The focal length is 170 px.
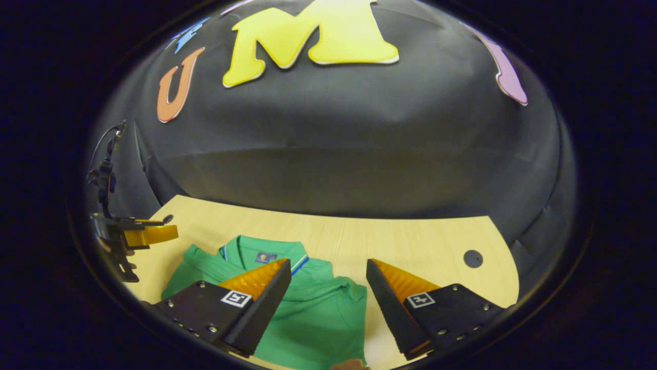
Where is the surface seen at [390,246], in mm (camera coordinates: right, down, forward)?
(112, 124, 279)

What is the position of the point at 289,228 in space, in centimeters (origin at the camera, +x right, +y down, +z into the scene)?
(-8.7, 9.7, 33.8)

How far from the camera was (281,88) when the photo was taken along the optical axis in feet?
0.75

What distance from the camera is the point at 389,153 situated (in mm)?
264

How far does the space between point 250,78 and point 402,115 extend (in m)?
0.29

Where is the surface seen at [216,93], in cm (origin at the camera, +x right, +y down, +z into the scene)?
(-25.3, -24.1, 24.0)

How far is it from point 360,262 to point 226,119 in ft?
1.35

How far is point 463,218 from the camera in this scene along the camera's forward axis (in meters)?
0.31

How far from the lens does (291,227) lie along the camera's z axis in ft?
1.11

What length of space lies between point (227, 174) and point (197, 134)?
0.16 metres

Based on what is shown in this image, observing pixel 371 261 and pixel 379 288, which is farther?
pixel 371 261

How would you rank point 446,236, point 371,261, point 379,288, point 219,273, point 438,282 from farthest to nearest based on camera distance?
point 446,236 → point 219,273 → point 438,282 → point 371,261 → point 379,288

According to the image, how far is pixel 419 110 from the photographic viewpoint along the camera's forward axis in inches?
8.21

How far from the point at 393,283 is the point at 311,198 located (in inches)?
11.04

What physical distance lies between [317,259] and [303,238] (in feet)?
0.22

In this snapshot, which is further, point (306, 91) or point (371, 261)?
point (306, 91)

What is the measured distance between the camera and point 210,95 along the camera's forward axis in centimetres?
24.4

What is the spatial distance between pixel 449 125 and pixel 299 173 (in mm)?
301

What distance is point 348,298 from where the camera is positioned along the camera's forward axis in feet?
0.64

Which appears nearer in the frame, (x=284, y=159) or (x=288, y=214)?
(x=284, y=159)

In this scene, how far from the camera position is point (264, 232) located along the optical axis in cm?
32.9

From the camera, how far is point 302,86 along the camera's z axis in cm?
22.2

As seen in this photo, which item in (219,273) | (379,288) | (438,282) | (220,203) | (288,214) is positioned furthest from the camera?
(220,203)
